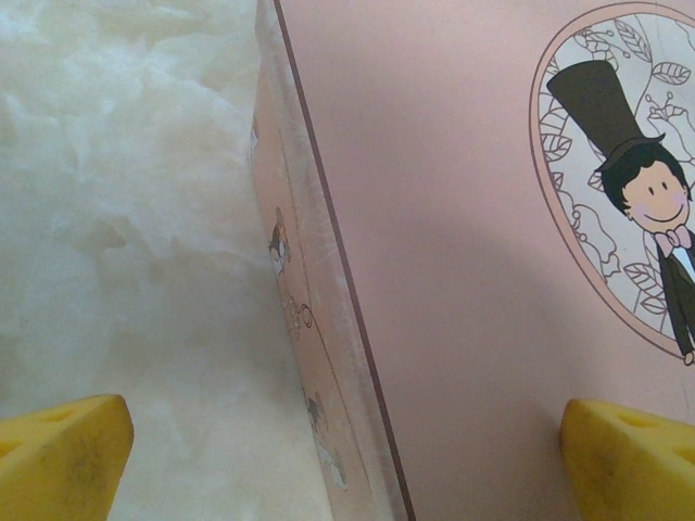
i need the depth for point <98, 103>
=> ~17.0 cm.
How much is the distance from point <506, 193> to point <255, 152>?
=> ~9.9 cm.
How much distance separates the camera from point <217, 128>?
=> ~18.1 cm.
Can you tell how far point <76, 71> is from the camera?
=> ~17.1 cm.
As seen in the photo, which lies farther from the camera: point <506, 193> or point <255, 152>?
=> Point <255, 152>.
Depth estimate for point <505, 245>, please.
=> ~10.1 cm.
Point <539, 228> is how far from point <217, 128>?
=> ~13.6 cm.
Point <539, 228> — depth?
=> ~10.5 cm.
